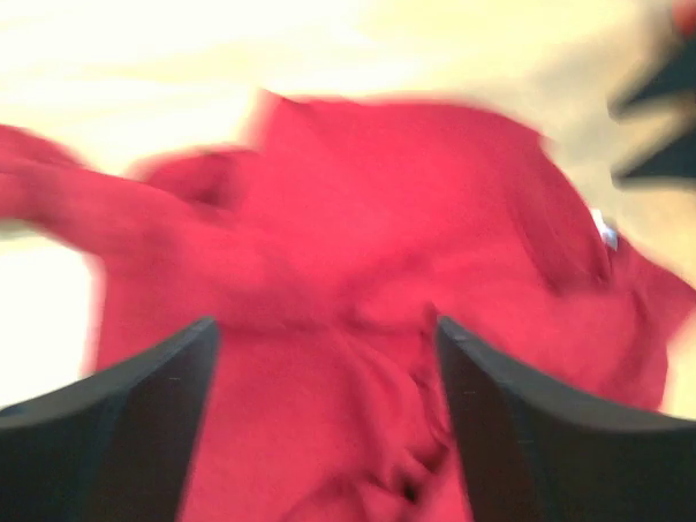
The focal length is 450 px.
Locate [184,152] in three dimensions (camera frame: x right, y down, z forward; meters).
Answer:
(-0.102, -0.068, 0.281)

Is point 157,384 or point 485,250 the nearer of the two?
point 157,384

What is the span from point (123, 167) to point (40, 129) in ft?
0.161

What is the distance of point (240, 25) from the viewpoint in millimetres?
302

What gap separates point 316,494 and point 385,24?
0.331m

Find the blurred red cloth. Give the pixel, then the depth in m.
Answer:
[398,219], 0.317 m

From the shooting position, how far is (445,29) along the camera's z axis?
351mm

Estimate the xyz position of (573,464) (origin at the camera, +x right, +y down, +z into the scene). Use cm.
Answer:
(3.1, 2.8, 6.0)

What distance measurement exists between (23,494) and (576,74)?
448 millimetres

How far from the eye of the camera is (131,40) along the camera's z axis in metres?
0.280

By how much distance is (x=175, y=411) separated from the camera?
111 millimetres

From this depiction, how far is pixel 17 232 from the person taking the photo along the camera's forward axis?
249 millimetres

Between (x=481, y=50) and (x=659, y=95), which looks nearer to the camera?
(x=659, y=95)

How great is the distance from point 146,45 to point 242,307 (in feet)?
0.574

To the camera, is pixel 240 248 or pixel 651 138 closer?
pixel 240 248

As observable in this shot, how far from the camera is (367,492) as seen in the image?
289mm

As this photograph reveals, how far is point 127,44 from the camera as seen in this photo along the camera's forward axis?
27.9 cm

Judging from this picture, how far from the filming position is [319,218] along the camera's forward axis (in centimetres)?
30.0
